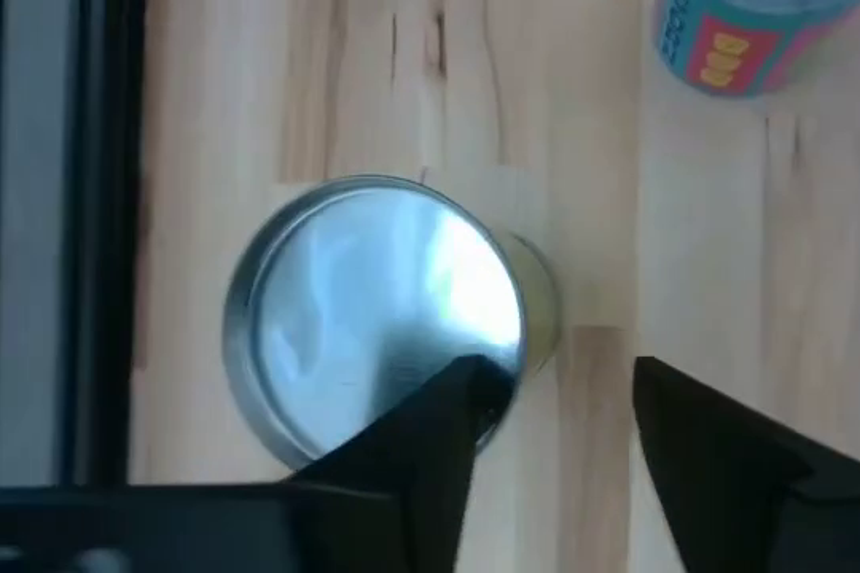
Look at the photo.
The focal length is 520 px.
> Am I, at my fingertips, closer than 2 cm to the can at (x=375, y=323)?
Nope
